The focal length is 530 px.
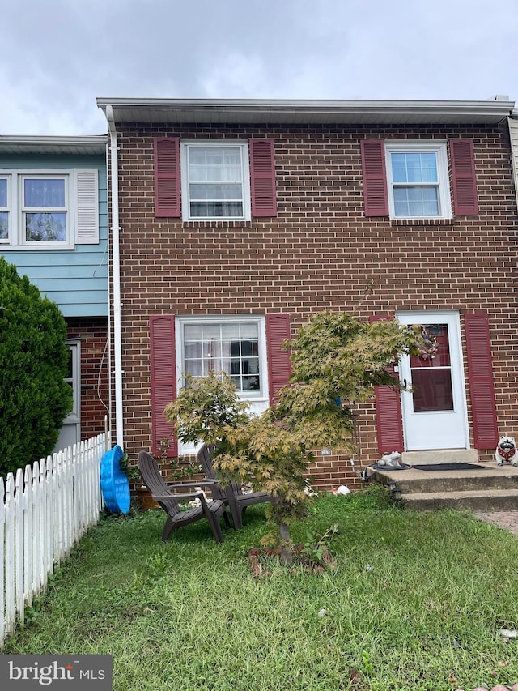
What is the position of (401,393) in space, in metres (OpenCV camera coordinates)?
(2.10, 0.71, 7.80)

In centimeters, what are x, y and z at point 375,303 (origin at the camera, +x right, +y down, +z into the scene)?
(173, -63, 784)

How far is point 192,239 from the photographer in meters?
7.65

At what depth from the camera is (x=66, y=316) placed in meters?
7.93

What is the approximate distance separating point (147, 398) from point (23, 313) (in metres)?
1.96

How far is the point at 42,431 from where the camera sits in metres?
6.78

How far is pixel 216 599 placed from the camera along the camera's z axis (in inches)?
146

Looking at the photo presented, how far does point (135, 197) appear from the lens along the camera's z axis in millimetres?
7617

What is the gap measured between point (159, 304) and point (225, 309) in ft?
3.12

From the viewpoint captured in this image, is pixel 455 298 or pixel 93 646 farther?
pixel 455 298

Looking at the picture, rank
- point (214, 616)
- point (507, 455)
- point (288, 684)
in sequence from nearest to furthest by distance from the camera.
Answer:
point (288, 684), point (214, 616), point (507, 455)

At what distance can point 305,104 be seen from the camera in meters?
7.55

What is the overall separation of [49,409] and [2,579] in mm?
3898

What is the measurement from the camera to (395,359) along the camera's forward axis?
4.58 meters

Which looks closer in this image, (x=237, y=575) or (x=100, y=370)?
(x=237, y=575)

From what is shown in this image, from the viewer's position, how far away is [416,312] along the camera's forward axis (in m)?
7.95

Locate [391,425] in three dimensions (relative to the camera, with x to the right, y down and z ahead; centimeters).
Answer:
(193, 117, 766)

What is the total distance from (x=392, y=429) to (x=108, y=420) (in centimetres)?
421

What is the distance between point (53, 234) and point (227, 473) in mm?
5677

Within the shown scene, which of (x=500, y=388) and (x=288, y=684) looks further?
(x=500, y=388)

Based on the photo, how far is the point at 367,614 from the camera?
3.32m

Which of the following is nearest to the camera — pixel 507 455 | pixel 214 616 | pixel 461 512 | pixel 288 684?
pixel 288 684

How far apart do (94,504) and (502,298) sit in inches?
256
